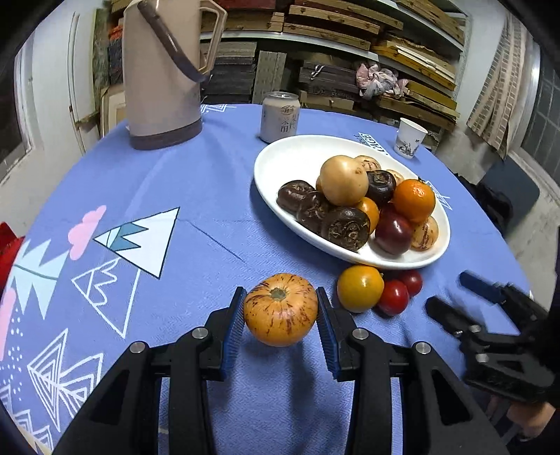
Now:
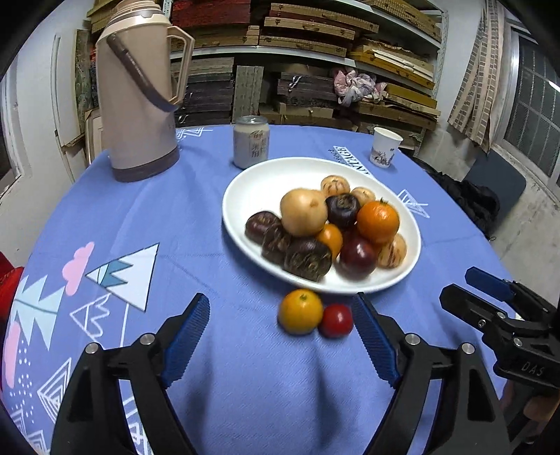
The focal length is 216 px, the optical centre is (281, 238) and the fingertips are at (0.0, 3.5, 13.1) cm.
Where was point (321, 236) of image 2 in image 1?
[360, 207]
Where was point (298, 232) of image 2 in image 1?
[339, 199]
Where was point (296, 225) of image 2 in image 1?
[339, 191]
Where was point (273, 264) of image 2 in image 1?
[310, 232]
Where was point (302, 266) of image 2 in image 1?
[341, 235]
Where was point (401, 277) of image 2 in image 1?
[434, 258]
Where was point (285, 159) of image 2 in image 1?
[315, 136]
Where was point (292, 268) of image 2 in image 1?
[330, 237]
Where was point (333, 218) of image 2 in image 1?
[371, 191]
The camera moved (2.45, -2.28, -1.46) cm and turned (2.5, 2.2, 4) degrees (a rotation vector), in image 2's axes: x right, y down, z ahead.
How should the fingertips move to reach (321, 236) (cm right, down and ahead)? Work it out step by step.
Match in image 1: (360, 207)
Lens distortion: too large to triangulate
Estimated depth ~ 20.7 cm
Right of the camera = (x - centre x) * depth / focal length = (321 - 281) * 20.7 / 216 = 3.8 cm
Down from the camera = (y - centre y) * depth / focal length = (236 - 238) * 20.7 / 216 = -0.2 cm
Offset = (right, down, depth) - fingertips = (3.8, -0.2, 20.7) - (0.0, 3.5, 13.1) = (3.8, -3.7, 7.6) cm
If I closed now, would that point be between the fingertips? no
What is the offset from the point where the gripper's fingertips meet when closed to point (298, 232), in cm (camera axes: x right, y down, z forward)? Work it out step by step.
Match in image 1: (339, 199)
Lens distortion: too large to triangulate
Estimated depth ~ 19.0 cm
Right of the camera = (x - centre x) * depth / focal length = (298 - 281) * 19.0 / 216 = 1.5 cm
Down from the camera = (y - centre y) * depth / focal length = (232 - 238) * 19.0 / 216 = -0.5 cm
Offset = (right, down, depth) - fingertips = (1.5, -0.5, 19.0) - (0.0, 3.5, 13.1) = (1.5, -4.0, 5.9) cm
If I closed now, would that point be between the fingertips? no
